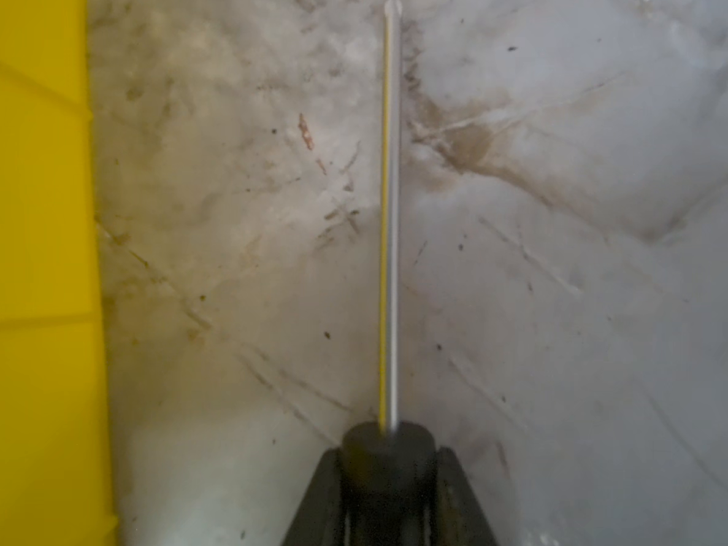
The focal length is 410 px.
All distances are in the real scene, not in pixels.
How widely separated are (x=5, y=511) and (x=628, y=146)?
0.148 metres

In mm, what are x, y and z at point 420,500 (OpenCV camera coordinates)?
(11, 41, 85)

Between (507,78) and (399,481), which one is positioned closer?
(399,481)

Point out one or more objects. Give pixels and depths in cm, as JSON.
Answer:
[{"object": "screwdriver", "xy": [390, 221], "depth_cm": 10.2}]

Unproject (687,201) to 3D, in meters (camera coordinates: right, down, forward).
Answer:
(0.082, -0.017, 0.099)

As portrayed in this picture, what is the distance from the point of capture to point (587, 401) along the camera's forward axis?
9.9 centimetres

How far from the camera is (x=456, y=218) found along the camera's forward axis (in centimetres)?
10.3

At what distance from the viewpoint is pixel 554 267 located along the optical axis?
10.1cm

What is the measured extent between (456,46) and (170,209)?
85mm

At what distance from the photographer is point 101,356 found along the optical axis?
105 millimetres

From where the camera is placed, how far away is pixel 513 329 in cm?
10.1

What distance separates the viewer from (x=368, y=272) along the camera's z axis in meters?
0.104

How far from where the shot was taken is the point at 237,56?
0.109 m

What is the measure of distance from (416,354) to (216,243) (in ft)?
0.186

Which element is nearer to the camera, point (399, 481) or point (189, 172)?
point (399, 481)

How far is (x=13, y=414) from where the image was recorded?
0.265ft

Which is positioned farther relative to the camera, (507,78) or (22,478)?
(507,78)

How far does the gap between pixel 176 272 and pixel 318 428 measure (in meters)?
0.051
